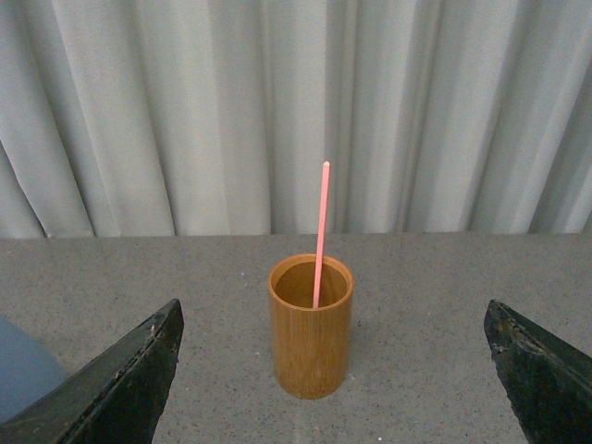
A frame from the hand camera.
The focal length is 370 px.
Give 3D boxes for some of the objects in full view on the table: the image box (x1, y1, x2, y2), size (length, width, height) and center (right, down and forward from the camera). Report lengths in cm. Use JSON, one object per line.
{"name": "brown cup", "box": [268, 253, 354, 399], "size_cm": [7.6, 7.4, 12.8], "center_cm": [1.4, 11.0, 37.1]}

